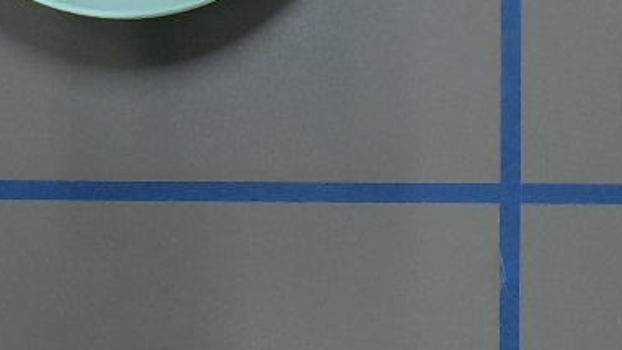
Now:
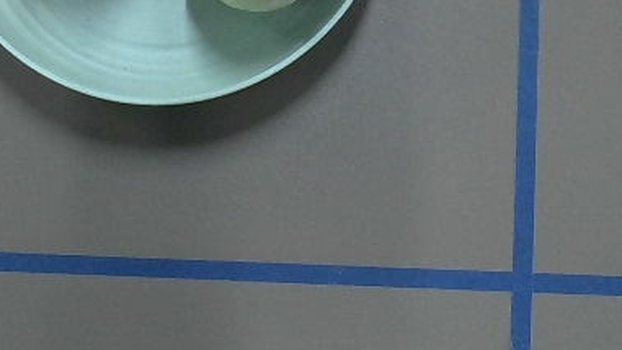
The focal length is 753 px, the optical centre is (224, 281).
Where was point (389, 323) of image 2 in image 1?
[376, 239]
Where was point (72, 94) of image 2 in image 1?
[46, 12]
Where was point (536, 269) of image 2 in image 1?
[524, 179]
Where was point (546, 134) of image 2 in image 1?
[531, 42]
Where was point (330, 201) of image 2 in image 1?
[313, 117]
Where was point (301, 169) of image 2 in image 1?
[282, 85]
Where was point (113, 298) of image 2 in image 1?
[95, 223]
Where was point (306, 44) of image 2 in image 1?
out of view
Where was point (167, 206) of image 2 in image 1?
[147, 128]
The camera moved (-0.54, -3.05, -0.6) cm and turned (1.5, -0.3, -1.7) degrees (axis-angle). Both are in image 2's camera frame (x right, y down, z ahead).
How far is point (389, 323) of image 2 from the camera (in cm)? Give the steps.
Match in image 1: (376, 239)
Lens distortion: small
Without the rotation = (376, 239) rotated by (-1.5, 0.3, 1.7) degrees = (381, 263)
Disparity in y = 263 − 323 = -60 px
Pixels from centre = 263 − 281 = -18 px
Depth = (focal length × move down − pixels from centre × move ahead) / disparity = (753 × (-3.05) − (-18) × (-0.6)) / (-60) = (-2296.65 − 10.8) / (-60) = -2307.45 / (-60) = 38.5 cm
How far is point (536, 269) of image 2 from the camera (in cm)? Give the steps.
Match in image 1: (524, 179)
Lens distortion: small
Without the rotation = (524, 179) rotated by (-1.5, 0.3, 1.7) degrees = (530, 208)
Disparity in y = 208 − 269 = -61 px
Pixels from centre = 208 − 281 = -73 px
Depth = (focal length × move down − pixels from centre × move ahead) / disparity = (753 × (-3.05) − (-73) × (-0.6)) / (-61) = (-2296.65 − 43.8) / (-61) = -2340.45 / (-61) = 38.4 cm
